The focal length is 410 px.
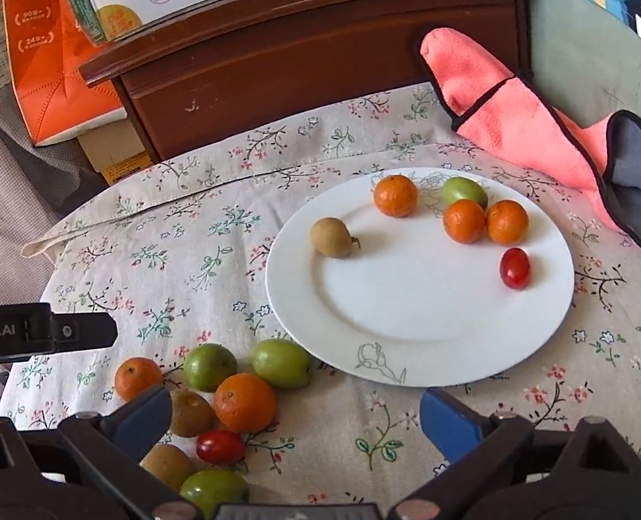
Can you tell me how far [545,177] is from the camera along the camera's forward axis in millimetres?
326

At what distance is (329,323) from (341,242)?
0.06m

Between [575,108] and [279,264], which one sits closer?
[279,264]

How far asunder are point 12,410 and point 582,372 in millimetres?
411

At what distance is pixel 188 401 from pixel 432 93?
0.37 m

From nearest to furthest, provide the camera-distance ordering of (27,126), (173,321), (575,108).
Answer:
1. (173,321)
2. (575,108)
3. (27,126)

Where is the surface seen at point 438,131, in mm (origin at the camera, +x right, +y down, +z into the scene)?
(121, -132, 398)

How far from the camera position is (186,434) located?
0.659ft

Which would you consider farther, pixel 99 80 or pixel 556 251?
pixel 99 80

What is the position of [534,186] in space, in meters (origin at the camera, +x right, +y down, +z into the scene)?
(0.183, -0.065, 0.317)

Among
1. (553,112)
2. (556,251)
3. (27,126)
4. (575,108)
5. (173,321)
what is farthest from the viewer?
(27,126)

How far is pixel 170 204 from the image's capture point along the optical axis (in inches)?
16.60

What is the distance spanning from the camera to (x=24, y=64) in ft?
1.39

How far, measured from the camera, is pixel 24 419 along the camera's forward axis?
0.24m

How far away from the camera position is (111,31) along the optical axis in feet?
1.21

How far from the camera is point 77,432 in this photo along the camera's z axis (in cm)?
7.2

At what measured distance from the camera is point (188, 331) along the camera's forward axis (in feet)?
0.91

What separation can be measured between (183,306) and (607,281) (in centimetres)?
30.4

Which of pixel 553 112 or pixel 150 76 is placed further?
pixel 150 76

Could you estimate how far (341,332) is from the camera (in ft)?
0.76

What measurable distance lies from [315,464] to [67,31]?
61.0 cm

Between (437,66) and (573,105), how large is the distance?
151mm

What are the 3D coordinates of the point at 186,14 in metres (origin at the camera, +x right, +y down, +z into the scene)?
(-0.135, -0.263, 0.364)
